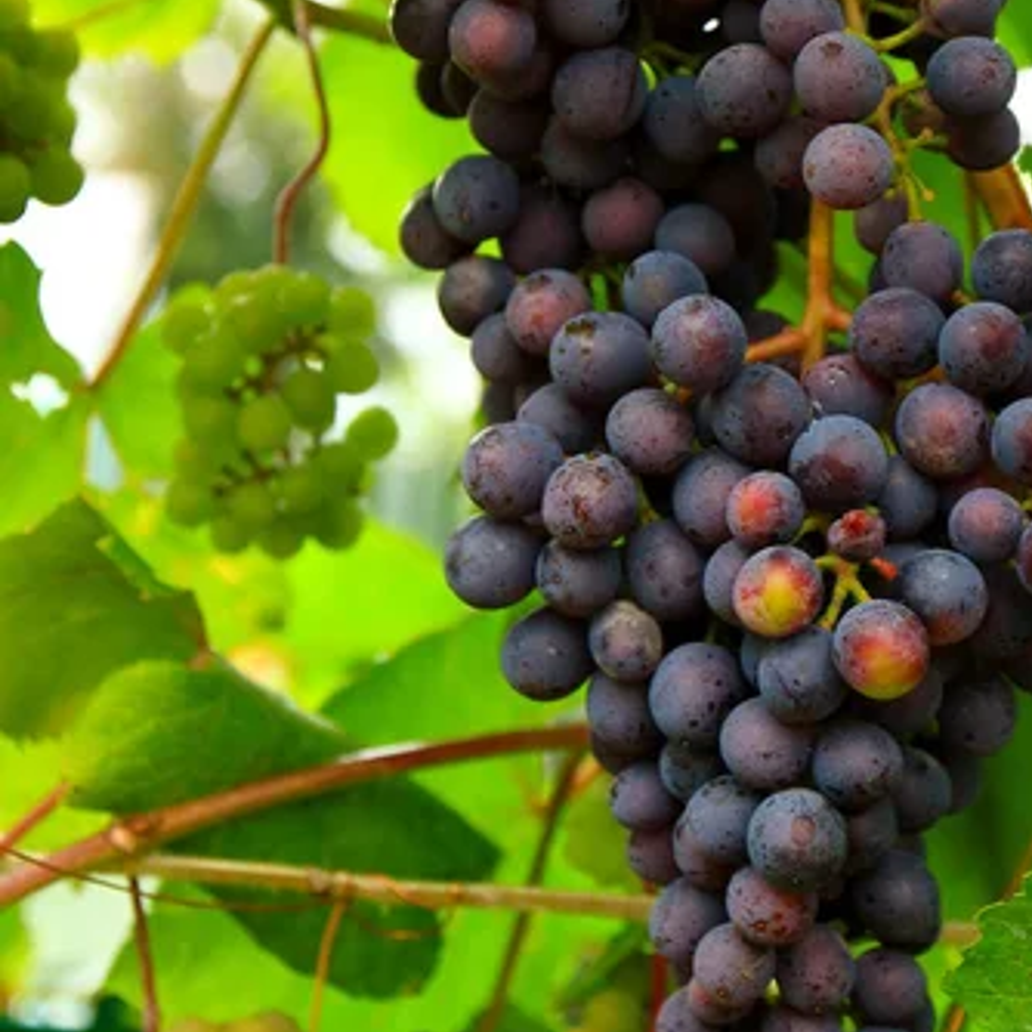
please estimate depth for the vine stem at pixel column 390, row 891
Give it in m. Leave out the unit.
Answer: 0.706
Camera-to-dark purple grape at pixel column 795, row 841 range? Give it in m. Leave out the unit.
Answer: 0.560
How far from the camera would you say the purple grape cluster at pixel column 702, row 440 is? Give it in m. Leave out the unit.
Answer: 0.594
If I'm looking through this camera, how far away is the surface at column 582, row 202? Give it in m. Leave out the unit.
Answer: 0.635
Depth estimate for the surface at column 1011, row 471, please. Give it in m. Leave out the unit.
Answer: 0.572
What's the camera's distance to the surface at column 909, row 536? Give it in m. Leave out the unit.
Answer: 0.580
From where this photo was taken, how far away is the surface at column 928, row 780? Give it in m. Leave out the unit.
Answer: 0.597
